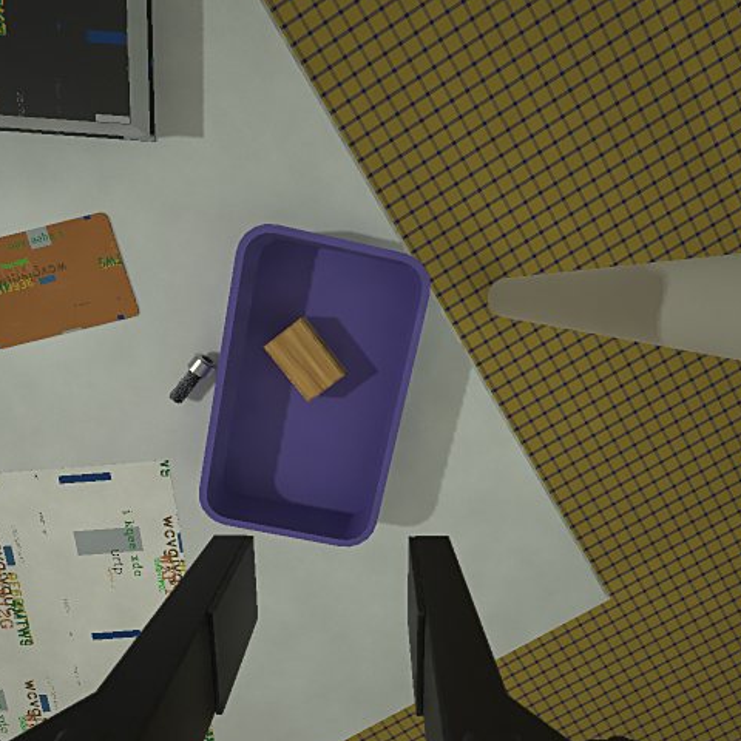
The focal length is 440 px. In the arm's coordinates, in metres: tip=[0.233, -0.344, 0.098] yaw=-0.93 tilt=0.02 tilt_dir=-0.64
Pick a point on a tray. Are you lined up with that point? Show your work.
Tray: pixel (329, 437)
Spot straight below the gripper: (352, 413)
Offset right in the image ≈ -0.012 m
Offset up in the image ≈ -0.013 m
Image right, in the arm's axes = (cos(yaw), sin(yaw)) = (cos(-0.93), sin(-0.93)) = (0.598, -0.802)
Image up, in the arm's axes = (-sin(yaw), cos(yaw)) = (0.802, 0.598)
Move = offset right * image right + offset up * image up = -0.012 * (0.598, -0.802) + (-0.013) * (0.802, 0.598) = (-0.018, 0.002) m
Goal = tip + move = (0.233, -0.344) + (-0.018, 0.002) = (0.215, -0.342) m
Distance to move = sqrt((-0.018)^2 + 0.002^2) = 0.018 m
Lined up (within 0.02 m)? 0.018 < 0.02, so yes
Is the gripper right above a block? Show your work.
Block: pixel (306, 358)
Spot straight below the gripper: (352, 413)
Offset right in the image ≈ -0.022 m
Offset up in the image ≈ 0.034 m
Image right, in the arm's axes = (cos(yaw), sin(yaw)) = (cos(-0.93), sin(-0.93)) = (0.598, -0.802)
Image up, in the arm's axes = (-sin(yaw), cos(yaw)) = (0.802, 0.598)
Move = offset right * image right + offset up * image up = -0.022 * (0.598, -0.802) + 0.034 * (0.802, 0.598) = (0.014, 0.038) m
Goal = tip + move = (0.233, -0.344) + (0.014, 0.038) = (0.247, -0.306) m
Distance to move = sqrt(0.014^2 + 0.038^2) = 0.040 m
Lined up (within 0.02 m)? 0.040 >= 0.02, so no
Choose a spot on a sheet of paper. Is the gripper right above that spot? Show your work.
Sheet of paper: pixel (50, 587)
Spot straight below the gripper: (352, 413)
Offset right in the image ≈ -0.179 m
Offset up in the image ≈ -0.106 m
Image right, in the arm's axes = (cos(yaw), sin(yaw)) = (cos(-0.93), sin(-0.93)) = (0.598, -0.802)
Image up, in the arm's axes = (-sin(yaw), cos(yaw)) = (0.802, 0.598)
Move = offset right * image right + offset up * image up = -0.179 * (0.598, -0.802) + (-0.106) * (0.802, 0.598) = (-0.192, 0.080) m
Goal = tip + move = (0.233, -0.344) + (-0.192, 0.080) = (0.041, -0.264) m
Distance to move = sqrt((-0.192)^2 + 0.080^2) = 0.208 m
Lined up (within 0.02 m)? 0.208 >= 0.02, so no
